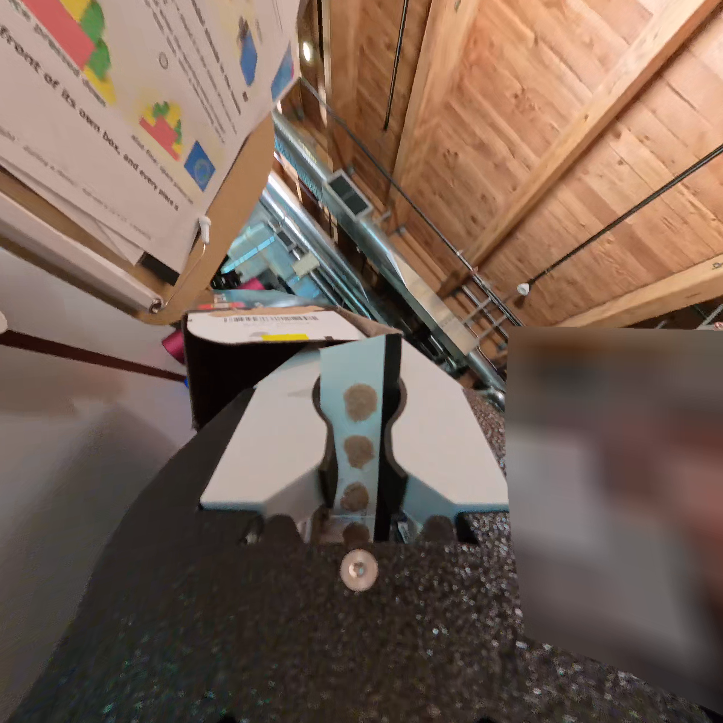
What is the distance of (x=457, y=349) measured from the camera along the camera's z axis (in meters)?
3.930

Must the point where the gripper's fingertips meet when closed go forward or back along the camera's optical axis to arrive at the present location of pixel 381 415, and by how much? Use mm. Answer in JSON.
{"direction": "back", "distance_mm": 60}

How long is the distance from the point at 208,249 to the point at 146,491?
0.283 meters

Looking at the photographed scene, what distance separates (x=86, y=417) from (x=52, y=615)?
5.97 inches

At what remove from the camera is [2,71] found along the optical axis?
12.1cm

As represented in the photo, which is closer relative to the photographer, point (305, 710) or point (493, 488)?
point (305, 710)

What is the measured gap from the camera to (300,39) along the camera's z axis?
382.4 centimetres

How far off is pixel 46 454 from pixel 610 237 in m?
3.332

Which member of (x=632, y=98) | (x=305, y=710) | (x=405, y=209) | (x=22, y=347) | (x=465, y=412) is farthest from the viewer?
(x=405, y=209)

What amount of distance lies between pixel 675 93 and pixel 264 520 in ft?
9.431

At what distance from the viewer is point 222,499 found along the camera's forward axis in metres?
0.064

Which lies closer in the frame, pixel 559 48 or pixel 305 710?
pixel 305 710

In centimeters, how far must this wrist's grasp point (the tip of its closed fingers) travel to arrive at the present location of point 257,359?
6.1

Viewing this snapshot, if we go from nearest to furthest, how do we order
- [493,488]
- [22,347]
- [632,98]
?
1. [493,488]
2. [22,347]
3. [632,98]

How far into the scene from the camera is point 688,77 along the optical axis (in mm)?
1636

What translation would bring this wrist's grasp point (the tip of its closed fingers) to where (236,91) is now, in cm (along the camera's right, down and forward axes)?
(-10.1, -20.3, 9.2)

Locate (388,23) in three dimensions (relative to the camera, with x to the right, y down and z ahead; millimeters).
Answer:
(248, -3121, 2798)

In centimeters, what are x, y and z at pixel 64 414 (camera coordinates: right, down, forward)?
(-22.4, 4.0, 23.0)

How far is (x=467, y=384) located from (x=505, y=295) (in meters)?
1.304

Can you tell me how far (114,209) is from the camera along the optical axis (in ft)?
0.606

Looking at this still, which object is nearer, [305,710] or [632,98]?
[305,710]

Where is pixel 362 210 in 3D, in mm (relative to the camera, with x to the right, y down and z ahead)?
(7, -1959, 3941)

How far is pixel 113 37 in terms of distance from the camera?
15.3cm

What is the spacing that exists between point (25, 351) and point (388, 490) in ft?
1.051

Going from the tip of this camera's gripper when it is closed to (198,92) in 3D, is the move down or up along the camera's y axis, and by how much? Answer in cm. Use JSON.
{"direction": "up", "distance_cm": 17.3}

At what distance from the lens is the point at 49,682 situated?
0.042 m

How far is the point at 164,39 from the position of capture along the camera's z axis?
17.7 centimetres
